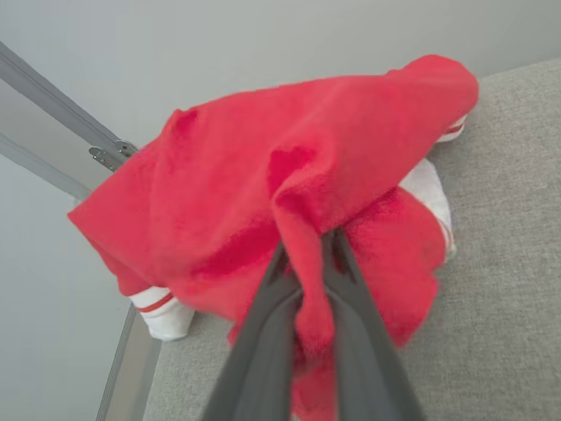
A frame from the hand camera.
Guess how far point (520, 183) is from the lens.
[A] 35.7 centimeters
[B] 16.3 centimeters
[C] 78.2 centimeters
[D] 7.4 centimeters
[B] 16.3 centimeters
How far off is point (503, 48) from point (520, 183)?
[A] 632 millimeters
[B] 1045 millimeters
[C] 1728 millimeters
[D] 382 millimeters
[D] 382 millimeters
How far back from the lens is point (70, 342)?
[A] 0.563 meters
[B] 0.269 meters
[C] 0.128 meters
[A] 0.563 meters
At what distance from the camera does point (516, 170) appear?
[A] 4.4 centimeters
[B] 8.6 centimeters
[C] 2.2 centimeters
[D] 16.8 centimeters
[D] 16.8 centimeters
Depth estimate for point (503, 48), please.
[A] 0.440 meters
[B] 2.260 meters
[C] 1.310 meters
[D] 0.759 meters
[A] 0.440 meters
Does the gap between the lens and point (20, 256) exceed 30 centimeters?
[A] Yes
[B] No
[A] Yes
